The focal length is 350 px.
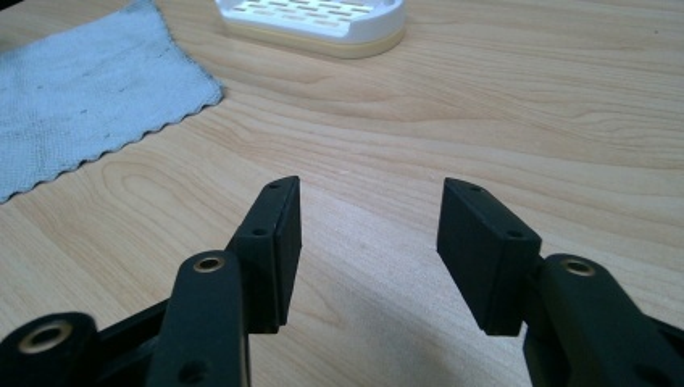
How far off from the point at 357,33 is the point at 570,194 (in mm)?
160

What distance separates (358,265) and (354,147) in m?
0.070

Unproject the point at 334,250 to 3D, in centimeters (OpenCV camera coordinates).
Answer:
(-0.3, 2.5, 15.2)

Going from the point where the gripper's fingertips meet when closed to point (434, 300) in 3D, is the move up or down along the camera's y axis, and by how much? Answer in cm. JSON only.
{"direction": "down", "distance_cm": 3.4}

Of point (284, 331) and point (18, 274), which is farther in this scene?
point (18, 274)

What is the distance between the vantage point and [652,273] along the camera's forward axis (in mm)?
127

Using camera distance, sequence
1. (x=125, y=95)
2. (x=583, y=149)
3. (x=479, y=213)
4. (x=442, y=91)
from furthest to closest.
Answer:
(x=125, y=95) > (x=442, y=91) > (x=583, y=149) > (x=479, y=213)

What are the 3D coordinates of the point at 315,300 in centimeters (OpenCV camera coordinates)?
(-1.0, 4.3, 14.0)

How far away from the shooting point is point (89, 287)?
0.159 metres

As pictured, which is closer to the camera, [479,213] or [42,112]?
[479,213]

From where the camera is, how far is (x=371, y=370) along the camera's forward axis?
121mm

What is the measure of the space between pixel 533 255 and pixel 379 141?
127 millimetres

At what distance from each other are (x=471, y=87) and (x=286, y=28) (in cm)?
14.1

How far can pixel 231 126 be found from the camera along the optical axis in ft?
0.710

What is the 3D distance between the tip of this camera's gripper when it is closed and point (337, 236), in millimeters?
47

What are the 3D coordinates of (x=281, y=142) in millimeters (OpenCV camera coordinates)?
(-34, -29, 200)

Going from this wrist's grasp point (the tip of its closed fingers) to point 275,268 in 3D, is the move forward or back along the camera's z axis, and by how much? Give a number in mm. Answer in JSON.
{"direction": "back", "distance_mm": 38}

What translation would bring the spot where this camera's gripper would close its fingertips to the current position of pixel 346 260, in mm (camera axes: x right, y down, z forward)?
(-7, 22, 36)

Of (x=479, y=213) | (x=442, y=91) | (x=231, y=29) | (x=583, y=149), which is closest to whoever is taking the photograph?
(x=479, y=213)

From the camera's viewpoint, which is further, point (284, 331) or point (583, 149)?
point (583, 149)

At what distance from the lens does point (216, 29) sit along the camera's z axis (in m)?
0.308

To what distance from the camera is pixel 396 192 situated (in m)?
0.167

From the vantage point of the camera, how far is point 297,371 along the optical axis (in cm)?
12.3

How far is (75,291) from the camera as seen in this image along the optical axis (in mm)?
158

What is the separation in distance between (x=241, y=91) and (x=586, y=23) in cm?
23.9

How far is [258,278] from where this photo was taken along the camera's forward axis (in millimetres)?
74

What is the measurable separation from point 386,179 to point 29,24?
46.6 cm
